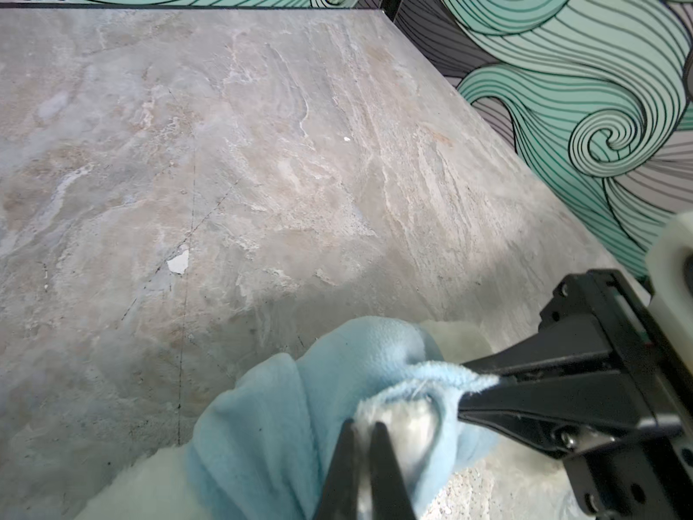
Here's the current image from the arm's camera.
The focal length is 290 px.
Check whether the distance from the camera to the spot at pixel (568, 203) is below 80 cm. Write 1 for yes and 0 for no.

1

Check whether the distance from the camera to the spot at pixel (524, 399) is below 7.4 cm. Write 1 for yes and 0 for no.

0

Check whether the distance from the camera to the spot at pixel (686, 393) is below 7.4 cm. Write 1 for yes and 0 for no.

0

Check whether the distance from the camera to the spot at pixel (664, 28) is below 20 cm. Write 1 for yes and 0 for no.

0

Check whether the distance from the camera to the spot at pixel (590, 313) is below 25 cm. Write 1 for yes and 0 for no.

1

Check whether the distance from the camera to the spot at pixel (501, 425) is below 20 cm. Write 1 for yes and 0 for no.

1

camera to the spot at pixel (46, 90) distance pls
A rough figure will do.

Around 28 cm.

